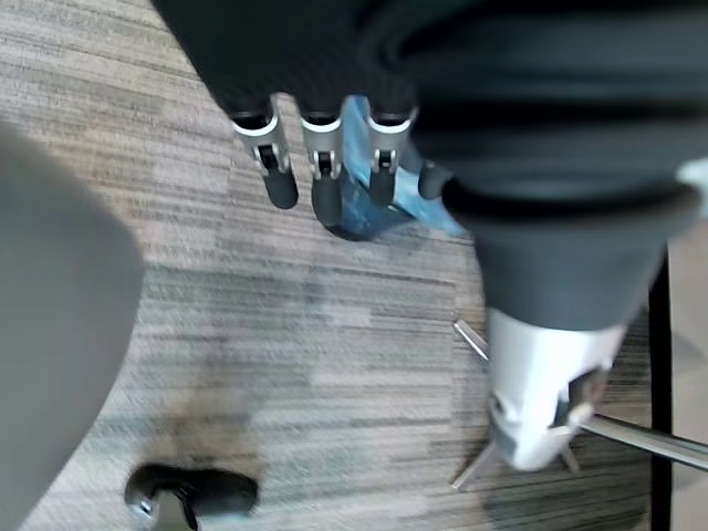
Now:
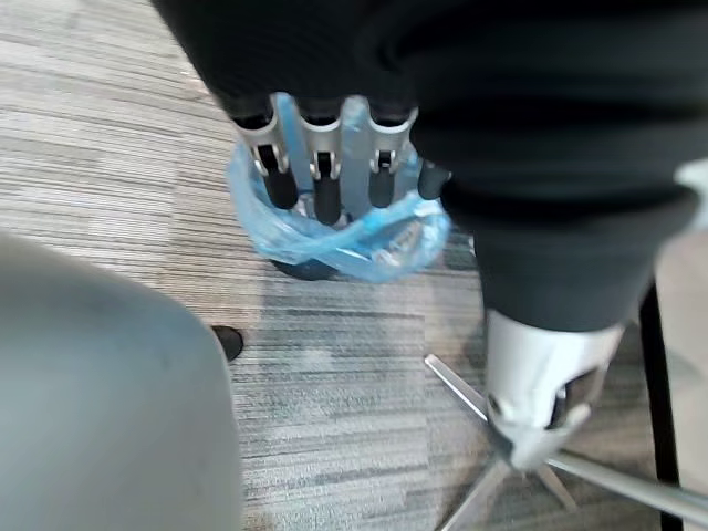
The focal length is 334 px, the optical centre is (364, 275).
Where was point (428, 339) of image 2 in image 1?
[458, 305]
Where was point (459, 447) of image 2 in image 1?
[480, 406]
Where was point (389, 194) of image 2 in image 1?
on the gripper
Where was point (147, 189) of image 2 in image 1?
[207, 140]
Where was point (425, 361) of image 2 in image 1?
[454, 325]
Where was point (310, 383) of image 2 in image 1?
[350, 336]
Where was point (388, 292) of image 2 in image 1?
[424, 259]
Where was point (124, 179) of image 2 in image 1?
[186, 128]
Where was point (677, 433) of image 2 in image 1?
[675, 408]
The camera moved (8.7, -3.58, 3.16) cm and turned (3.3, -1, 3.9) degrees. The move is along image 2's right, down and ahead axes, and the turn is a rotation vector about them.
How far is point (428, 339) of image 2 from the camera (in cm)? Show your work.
Match in image 1: (458, 305)
Lens distortion: small
Without the rotation = (458, 305) rotated by (-3.3, 1, -3.9) degrees = (467, 318)
Parallax in x = 467 - 428 = 39 px
Pixels from centre = 467 - 364 = 103 px
Depth = (focal length * move right - pixels from centre * move ahead) / parallax = (334 * 8.7 - 103 * 3.16) / 39 = (2905.8 - 325.48) / 39 = 2580.32 / 39 = 66.2 cm
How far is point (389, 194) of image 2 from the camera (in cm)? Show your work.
Match in image 1: it moves with the camera, so can't triangulate
Depth by eye: about 17.1 cm
